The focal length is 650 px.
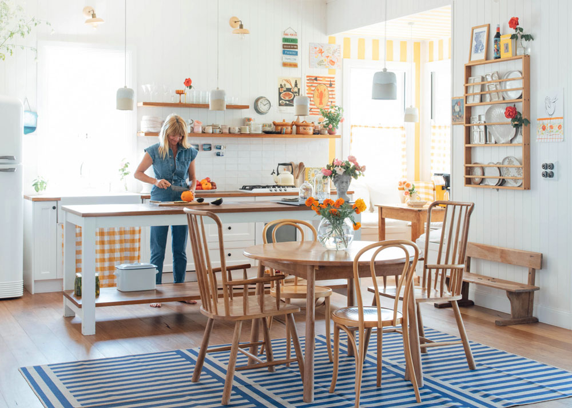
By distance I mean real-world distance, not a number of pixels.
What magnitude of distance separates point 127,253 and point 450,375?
350cm

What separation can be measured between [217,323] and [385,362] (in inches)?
56.5

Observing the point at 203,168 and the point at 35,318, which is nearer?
the point at 35,318

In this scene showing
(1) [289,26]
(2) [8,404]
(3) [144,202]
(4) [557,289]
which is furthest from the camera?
(1) [289,26]

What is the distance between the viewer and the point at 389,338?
4.40 meters

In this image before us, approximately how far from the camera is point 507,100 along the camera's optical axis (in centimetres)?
497

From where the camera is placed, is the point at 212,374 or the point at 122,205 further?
the point at 122,205

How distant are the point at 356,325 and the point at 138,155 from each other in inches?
171

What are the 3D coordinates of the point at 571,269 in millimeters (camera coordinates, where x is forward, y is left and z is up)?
(4641, -2034, -467)

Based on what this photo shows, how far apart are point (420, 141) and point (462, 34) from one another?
3173 millimetres

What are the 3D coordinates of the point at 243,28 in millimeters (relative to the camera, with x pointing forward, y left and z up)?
(7258, 475, 1963)

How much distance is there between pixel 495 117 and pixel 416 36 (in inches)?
128

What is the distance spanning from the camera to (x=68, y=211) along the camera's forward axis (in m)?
4.75

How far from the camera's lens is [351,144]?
8250 mm

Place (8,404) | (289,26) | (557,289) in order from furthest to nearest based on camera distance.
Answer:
1. (289,26)
2. (557,289)
3. (8,404)

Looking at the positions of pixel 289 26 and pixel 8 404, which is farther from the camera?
pixel 289 26

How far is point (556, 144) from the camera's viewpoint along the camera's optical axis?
4.71m

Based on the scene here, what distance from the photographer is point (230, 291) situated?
11.6 feet

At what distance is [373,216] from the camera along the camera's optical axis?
7629 mm

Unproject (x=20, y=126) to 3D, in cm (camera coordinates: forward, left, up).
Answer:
(560, 228, 67)

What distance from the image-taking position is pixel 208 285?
10.8 feet

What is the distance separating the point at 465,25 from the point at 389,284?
2.53 m

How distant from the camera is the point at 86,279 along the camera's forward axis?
14.4 feet
